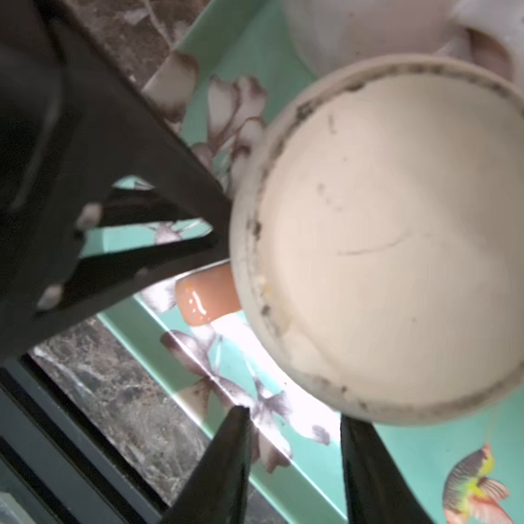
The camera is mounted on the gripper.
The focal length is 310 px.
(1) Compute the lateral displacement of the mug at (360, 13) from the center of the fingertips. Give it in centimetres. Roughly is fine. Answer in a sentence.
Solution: The lateral offset of the mug at (360, 13) from the gripper fingertips is 2 cm to the right.
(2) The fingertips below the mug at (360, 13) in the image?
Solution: Yes.
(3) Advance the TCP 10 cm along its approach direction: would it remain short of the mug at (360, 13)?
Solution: No
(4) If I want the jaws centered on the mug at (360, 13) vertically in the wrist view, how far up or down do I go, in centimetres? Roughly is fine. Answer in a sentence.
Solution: For the arm to point straight at the mug at (360, 13), its up/down shift in the gripper's own frame is 11 cm up.
